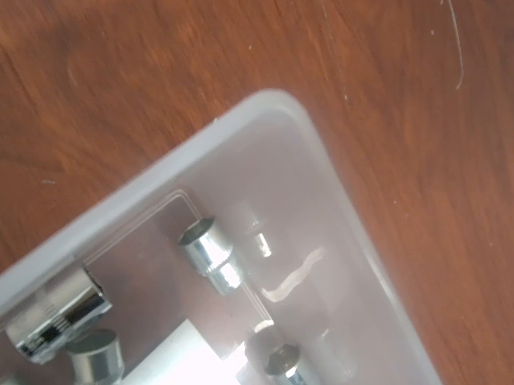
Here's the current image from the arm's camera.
Determine the length of the shiny steel socket @ (208, 249).
1. 1.5 centimetres
2. 2.8 centimetres
2.
distance from camera to the shiny steel socket @ (208, 249)?
1. 4.5 centimetres
2. 12.4 centimetres
3. 2.7 centimetres
4. 7.4 centimetres
2.
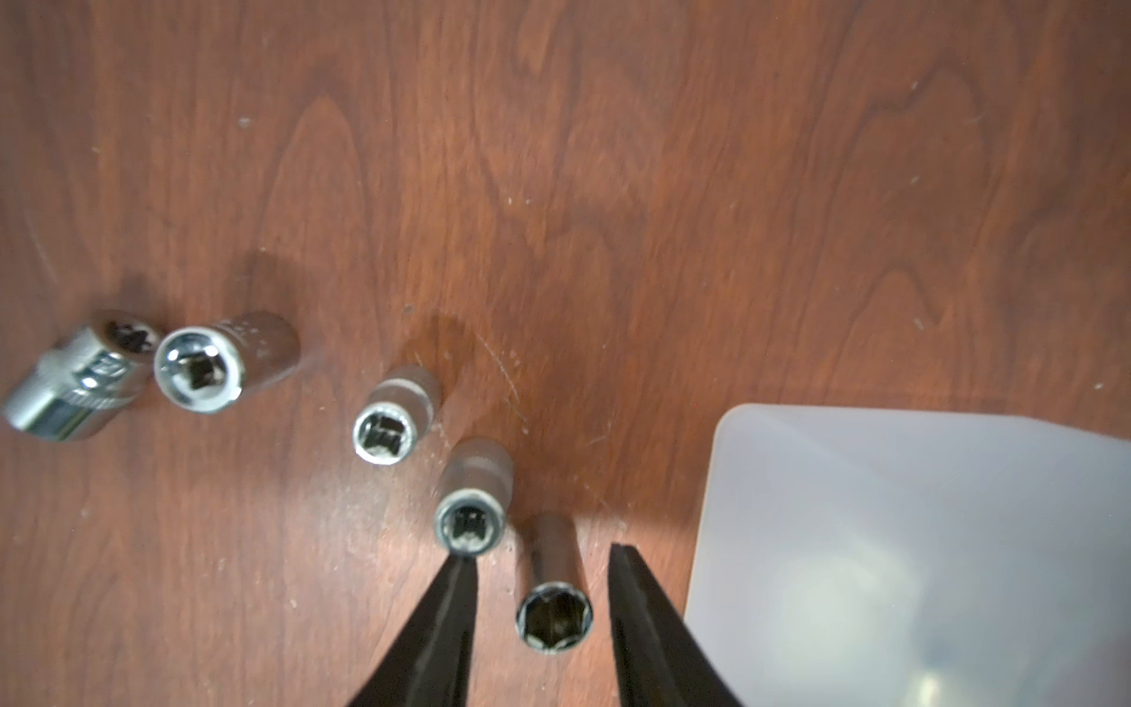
Determine the length of the chrome socket @ (402, 406).
1. 9.6 centimetres
2. 4.8 centimetres
3. 2.4 centimetres
4. 1.2 centimetres
3.
distance from camera to the chrome socket @ (402, 406)?
1. 3.9 centimetres
2. 1.8 centimetres
3. 8.5 centimetres
3.
